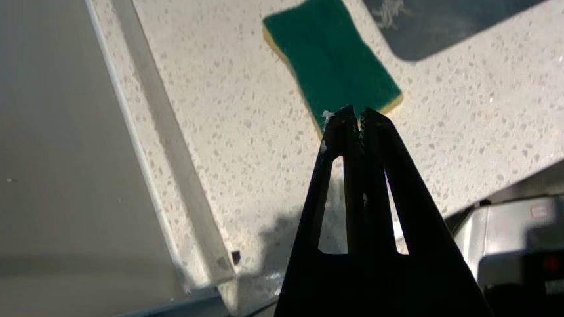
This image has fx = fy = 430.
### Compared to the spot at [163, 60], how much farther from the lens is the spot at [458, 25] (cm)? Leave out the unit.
18.1

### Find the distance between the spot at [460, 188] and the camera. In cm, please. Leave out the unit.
24.8

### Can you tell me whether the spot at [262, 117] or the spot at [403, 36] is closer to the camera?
spot at [262, 117]

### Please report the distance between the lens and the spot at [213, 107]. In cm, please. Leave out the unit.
29.0

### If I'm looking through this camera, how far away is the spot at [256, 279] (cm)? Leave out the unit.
25.5

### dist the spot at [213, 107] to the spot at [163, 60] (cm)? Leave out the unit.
5.4

